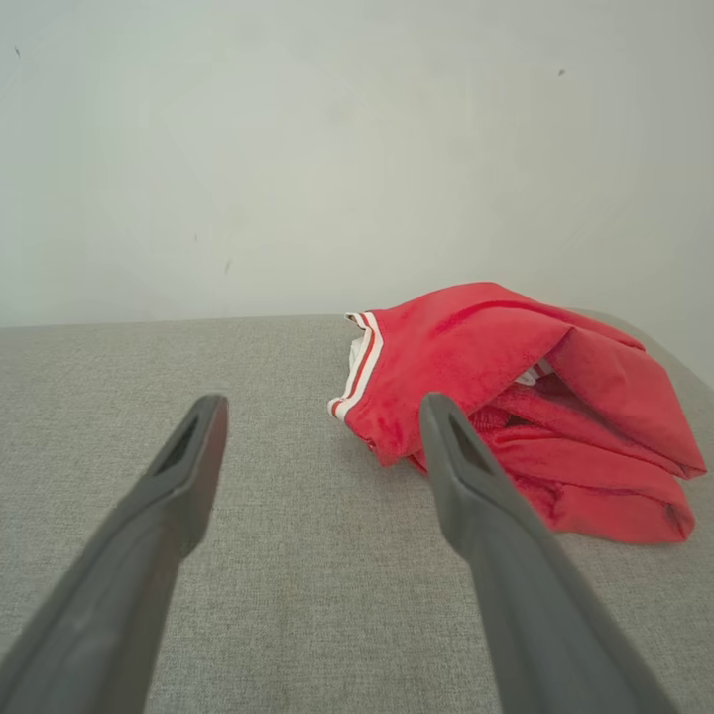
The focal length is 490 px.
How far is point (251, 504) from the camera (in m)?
0.259
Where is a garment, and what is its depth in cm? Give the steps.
Location: (557, 385)
Edges: (354, 342), (702, 473)
Size in pixels = sqrt((702 - 354)^2 + (473 - 342)^2) = 372 px
Real size ≈ 19.9 cm
Depth = focal length * real size / size in pixels = 490 * 19.9 / 372 = 26.2 cm
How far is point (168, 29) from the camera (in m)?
0.470
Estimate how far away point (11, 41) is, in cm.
47.3
